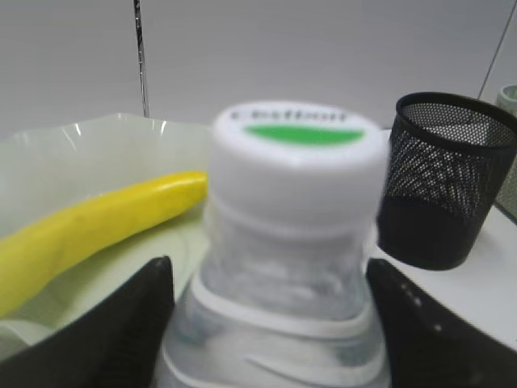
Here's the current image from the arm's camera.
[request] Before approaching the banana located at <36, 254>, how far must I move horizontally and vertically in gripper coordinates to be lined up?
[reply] 119 mm left and 36 mm down.
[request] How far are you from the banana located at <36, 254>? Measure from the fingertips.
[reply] Approximately 149 mm.
